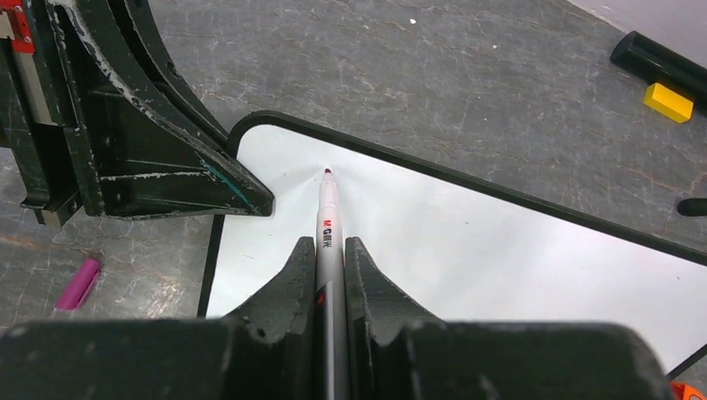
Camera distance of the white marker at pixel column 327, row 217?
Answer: 15.9 cm
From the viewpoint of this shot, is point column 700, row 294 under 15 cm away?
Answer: Nope
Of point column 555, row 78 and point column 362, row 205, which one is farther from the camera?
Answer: Point column 555, row 78
